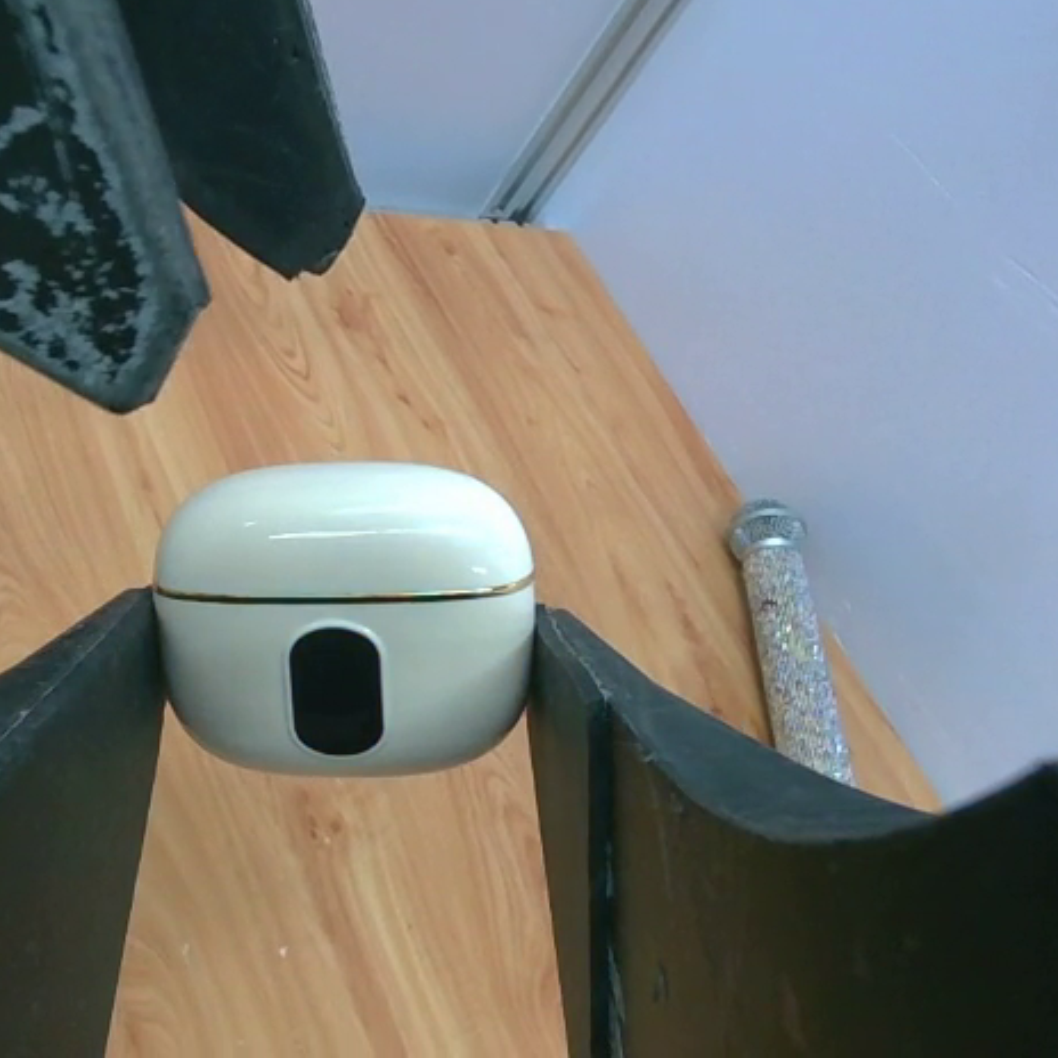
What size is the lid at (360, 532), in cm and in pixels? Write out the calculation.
True size ≈ 4.8 cm
Endpoints: (165, 532), (525, 532)
Apparent size = 525 - 165 = 360 px
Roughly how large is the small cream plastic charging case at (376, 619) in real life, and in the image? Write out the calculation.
True size ≈ 5.0 cm
Endpoints: (158, 619), (534, 619)
Apparent size = 534 - 158 = 376 px
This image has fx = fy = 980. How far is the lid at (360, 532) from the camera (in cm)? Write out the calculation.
Distance = focal length × true size / apparent size = 980 × 4.8 / 360 = 13.1 cm
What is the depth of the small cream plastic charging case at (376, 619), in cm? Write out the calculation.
Distance = focal length × true size / apparent size = 980 × 5.0 / 376 = 13.0 cm
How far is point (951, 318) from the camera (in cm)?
60.4
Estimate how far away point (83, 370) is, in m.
0.08
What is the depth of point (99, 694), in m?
0.11
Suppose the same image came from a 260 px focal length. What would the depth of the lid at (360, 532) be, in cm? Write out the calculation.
Distance = focal length × true size / apparent size = 260 × 4.8 / 360 = 3.5 cm
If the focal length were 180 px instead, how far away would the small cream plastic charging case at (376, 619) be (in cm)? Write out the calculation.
Distance = focal length × true size / apparent size = 180 × 5.0 / 376 = 2.4 cm
